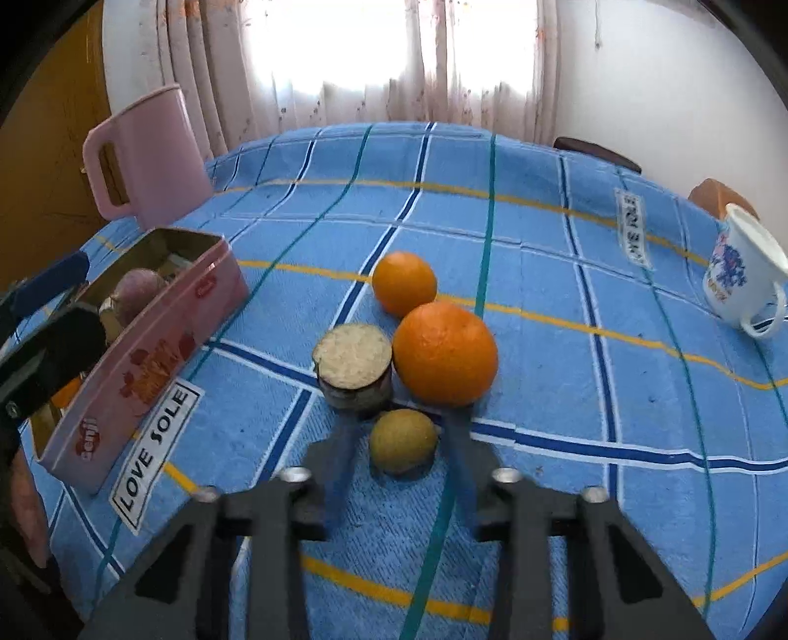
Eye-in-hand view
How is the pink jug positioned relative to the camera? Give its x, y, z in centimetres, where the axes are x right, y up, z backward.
(-33.3, 24.0, -28.0)
